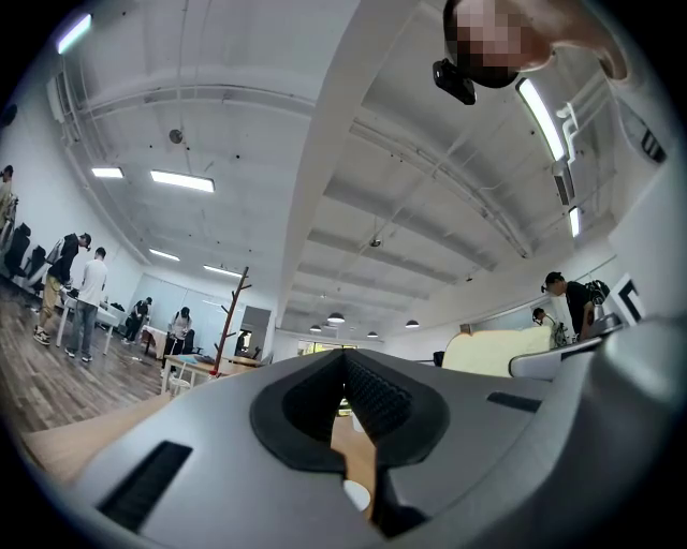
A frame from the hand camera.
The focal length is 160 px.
Compare the depth of the spot at pixel (294, 153) and the spot at pixel (273, 208); which is closer to the camera? Use a full sentence. -> Between the spot at pixel (294, 153) and the spot at pixel (273, 208), the one that comes first in depth is the spot at pixel (294, 153).
The spot at pixel (377, 131) further away than the spot at pixel (400, 180)? Return a boolean. -> false
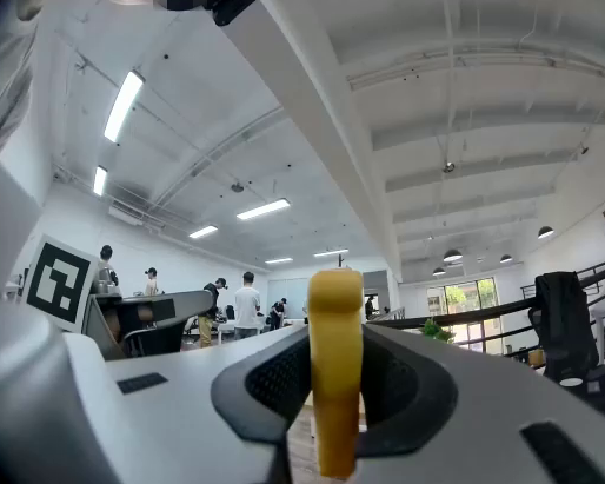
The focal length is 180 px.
Compare the depth of the spot at pixel (298, 273) and the spot at pixel (252, 85); which is closer to the camera? Use a full sentence. -> Between the spot at pixel (298, 273) and the spot at pixel (252, 85), the one that comes first in depth is the spot at pixel (252, 85).
The spot at pixel (308, 130) further away than the spot at pixel (195, 143)? Return a boolean. -> false
